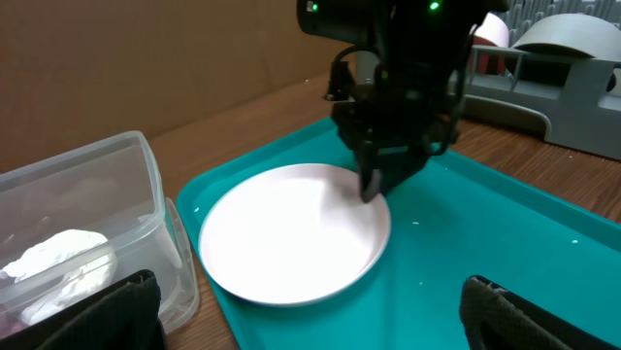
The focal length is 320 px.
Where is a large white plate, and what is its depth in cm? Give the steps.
Pixel: (294, 238)
Endpoints: (200, 234), (388, 234)
Span in pixels = 388 - 200 = 188 px
Physical span ≈ 18.6 cm
Distance from the camera = focal length * physical span / span in pixels = 320 * 18.6 / 188 = 31.7 cm
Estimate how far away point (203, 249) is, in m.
0.302
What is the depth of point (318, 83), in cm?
66.1
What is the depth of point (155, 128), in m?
0.573
